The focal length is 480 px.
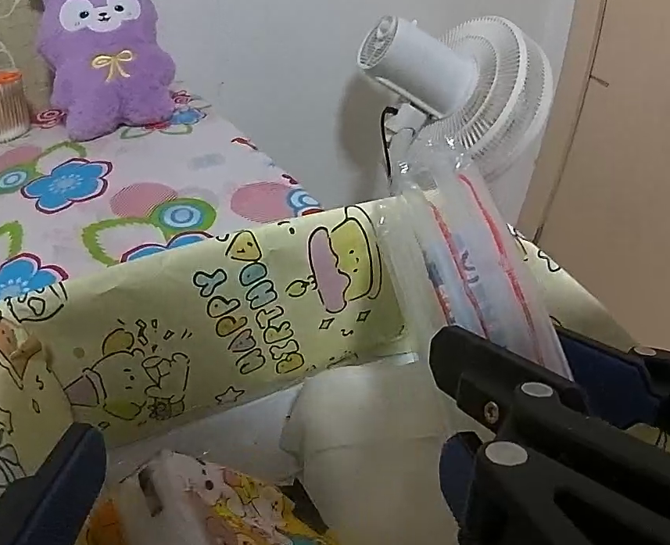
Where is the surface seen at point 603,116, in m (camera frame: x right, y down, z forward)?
(0.628, -0.361, 0.945)

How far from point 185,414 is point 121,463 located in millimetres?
36

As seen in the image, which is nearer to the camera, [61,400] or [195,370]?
[61,400]

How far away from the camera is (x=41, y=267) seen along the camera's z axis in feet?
0.94

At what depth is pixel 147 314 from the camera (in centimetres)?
15.4

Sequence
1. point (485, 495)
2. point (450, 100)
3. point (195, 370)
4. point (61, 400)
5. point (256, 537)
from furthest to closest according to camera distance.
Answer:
point (450, 100), point (195, 370), point (61, 400), point (256, 537), point (485, 495)

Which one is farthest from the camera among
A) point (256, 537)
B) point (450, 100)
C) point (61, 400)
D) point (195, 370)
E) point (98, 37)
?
point (450, 100)

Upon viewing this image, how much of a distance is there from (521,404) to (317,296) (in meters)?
0.12

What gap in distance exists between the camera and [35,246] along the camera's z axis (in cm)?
30.2

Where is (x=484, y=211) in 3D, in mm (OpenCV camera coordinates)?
(46, -19, 142)

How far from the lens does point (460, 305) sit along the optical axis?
13.9cm

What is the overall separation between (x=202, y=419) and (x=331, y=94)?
26.95 inches

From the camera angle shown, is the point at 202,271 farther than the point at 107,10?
No

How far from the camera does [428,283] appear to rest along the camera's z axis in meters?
0.15

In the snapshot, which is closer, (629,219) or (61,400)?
(61,400)

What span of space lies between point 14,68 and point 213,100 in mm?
294

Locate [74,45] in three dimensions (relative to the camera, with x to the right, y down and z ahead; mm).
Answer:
(-263, -245, 411)

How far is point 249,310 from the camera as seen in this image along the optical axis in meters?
0.18

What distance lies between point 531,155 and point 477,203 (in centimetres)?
114.5

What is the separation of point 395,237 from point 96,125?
1.324 feet

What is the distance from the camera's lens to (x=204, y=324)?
168 millimetres

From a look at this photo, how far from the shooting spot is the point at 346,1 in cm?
67.9

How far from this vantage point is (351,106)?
811mm
